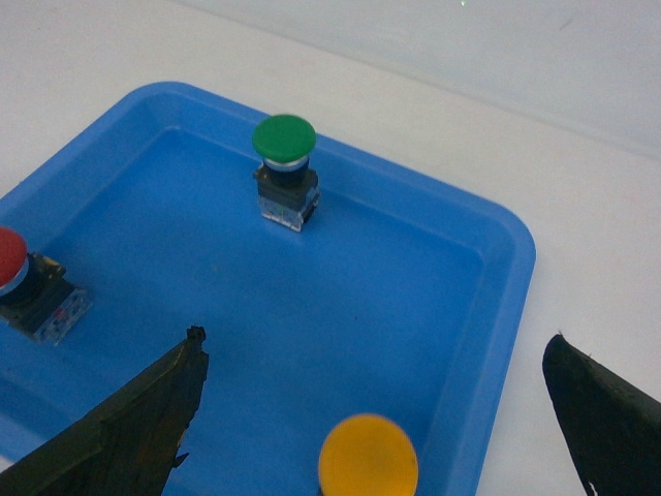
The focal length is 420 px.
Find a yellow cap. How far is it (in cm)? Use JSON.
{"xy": [369, 459], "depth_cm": 15.9}
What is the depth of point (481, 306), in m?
0.267
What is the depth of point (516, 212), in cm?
32.9
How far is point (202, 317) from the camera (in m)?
0.264
